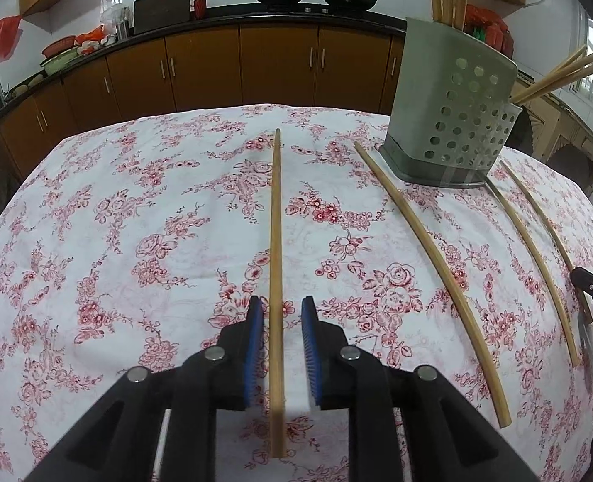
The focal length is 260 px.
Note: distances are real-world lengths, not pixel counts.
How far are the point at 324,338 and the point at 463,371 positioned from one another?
0.10 m

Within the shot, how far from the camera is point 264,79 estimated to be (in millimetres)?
1106

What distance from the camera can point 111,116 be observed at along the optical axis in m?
1.10

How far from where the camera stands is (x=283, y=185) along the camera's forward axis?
0.640ft

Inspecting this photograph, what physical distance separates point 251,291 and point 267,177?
3.98 inches

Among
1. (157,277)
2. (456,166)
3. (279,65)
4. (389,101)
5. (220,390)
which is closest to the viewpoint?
(220,390)

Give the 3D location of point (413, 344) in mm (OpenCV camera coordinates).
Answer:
(65, 56, 120)

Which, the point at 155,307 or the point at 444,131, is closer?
the point at 155,307

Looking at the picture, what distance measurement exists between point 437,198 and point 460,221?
3.0cm

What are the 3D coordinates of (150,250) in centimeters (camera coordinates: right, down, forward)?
(-9.5, 0.6, 14.7)

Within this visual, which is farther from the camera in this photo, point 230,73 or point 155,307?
point 230,73

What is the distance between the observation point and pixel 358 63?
3.443ft

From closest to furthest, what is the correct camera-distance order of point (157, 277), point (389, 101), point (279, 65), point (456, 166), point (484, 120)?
point (157, 277) → point (484, 120) → point (456, 166) → point (279, 65) → point (389, 101)

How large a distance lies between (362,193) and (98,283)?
0.667 feet

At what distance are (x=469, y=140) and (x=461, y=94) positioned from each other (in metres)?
0.05

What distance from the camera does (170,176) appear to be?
0.648ft

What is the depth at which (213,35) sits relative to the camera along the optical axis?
2.890 feet

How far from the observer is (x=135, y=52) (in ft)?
2.76

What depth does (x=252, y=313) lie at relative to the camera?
0.341 ft

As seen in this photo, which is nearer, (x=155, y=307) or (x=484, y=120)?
(x=155, y=307)

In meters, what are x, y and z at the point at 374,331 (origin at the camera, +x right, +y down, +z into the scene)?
(0.042, 0.048, 0.125)

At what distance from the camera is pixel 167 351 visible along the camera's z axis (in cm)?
10.8

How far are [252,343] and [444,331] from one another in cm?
11.2
